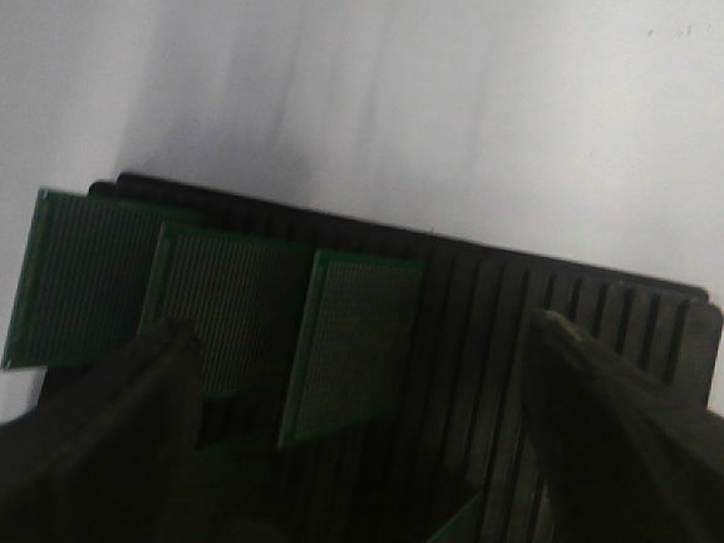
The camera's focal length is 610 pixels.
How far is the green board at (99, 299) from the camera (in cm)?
20.9
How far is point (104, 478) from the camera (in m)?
0.077
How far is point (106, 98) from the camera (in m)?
0.314
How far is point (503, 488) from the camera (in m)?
0.233
